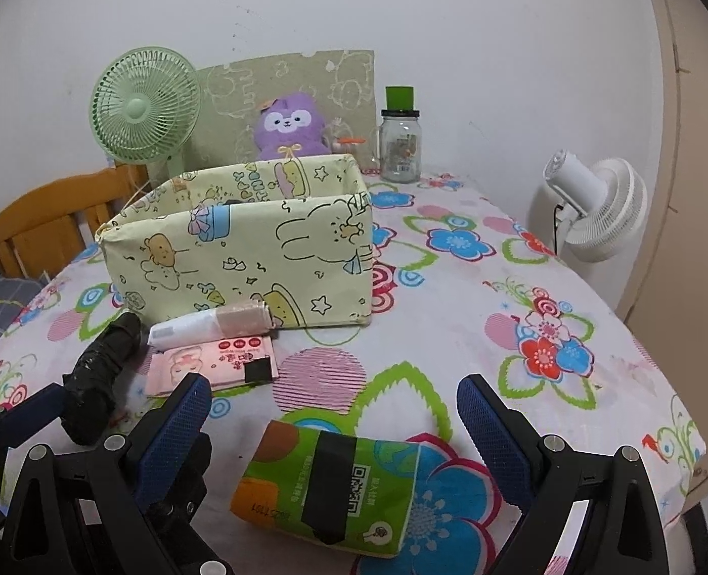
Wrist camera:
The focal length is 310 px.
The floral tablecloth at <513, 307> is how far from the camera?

24 centimetres

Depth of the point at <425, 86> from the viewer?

58 centimetres

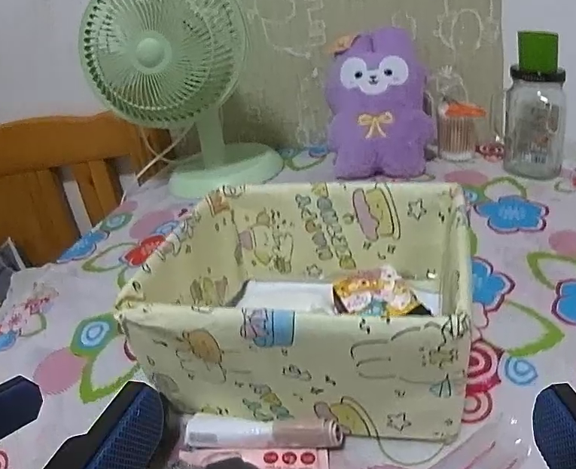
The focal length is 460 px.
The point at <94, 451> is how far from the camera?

8 centimetres

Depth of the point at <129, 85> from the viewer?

52 centimetres

